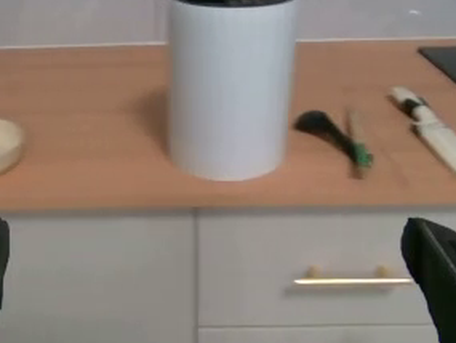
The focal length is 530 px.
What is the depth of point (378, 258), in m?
0.662
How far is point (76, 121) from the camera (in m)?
0.758
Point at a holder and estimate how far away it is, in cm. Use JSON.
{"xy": [232, 79], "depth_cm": 53.5}
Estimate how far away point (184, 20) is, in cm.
52.0
